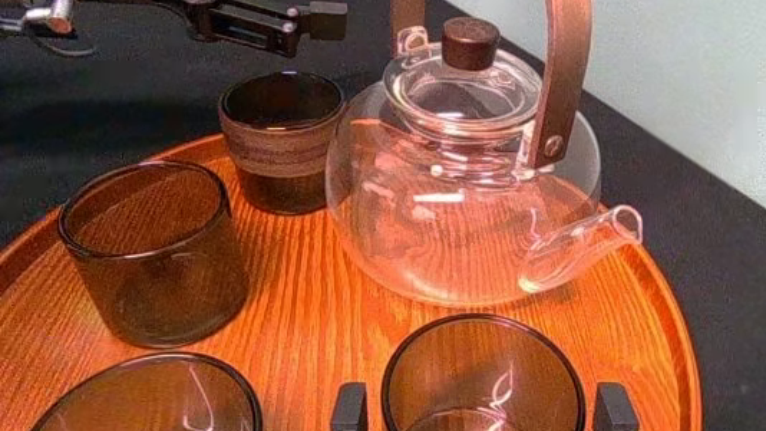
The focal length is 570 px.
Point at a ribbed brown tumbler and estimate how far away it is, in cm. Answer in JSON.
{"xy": [280, 142], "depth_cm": 30.0}
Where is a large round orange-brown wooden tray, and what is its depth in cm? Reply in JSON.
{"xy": [654, 351], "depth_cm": 27.2}
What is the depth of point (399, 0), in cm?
28.8
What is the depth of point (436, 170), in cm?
25.0
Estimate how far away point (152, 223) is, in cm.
27.9
